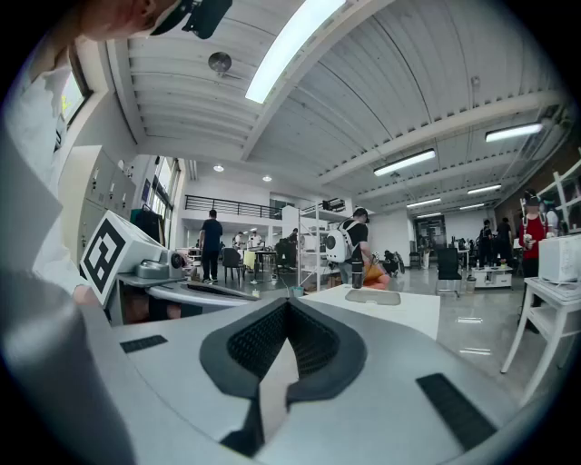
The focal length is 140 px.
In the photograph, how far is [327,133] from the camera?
1.931 meters

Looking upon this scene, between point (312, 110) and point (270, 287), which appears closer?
point (312, 110)

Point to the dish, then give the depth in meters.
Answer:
(372, 296), 0.825 meters

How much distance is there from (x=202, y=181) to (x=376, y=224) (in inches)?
376.84

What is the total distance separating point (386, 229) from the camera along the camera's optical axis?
5482 mm

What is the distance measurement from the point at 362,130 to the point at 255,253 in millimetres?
3451

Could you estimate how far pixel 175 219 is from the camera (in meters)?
5.315

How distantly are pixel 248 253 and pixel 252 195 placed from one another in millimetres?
5335

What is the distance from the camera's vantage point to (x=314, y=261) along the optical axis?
275.7cm

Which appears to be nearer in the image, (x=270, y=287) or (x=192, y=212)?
(x=270, y=287)

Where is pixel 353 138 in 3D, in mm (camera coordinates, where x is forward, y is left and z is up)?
(1984, -1101, 1600)

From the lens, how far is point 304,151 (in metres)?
2.440

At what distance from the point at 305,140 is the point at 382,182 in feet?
9.042

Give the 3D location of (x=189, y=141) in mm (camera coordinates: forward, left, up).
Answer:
(1827, 1760, 1574)

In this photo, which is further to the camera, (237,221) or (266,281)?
(237,221)

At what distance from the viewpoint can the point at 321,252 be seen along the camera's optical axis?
101.14 inches

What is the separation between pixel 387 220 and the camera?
18.054ft

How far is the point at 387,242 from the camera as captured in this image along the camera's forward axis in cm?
540.7
